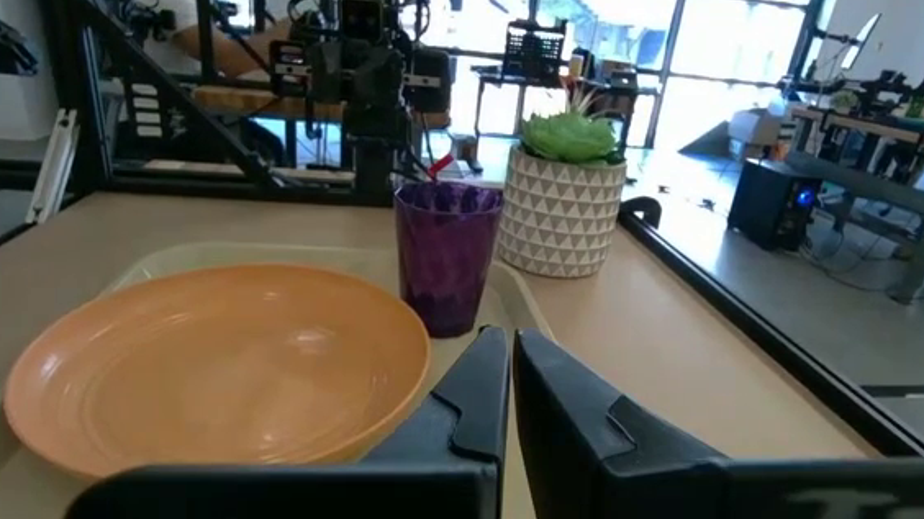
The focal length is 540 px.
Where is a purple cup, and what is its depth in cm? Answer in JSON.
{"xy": [431, 261], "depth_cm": 42.7}
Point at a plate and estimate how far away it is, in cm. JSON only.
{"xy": [253, 364], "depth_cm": 40.0}
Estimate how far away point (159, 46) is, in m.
1.948
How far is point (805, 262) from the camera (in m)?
3.657
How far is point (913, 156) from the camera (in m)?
3.510
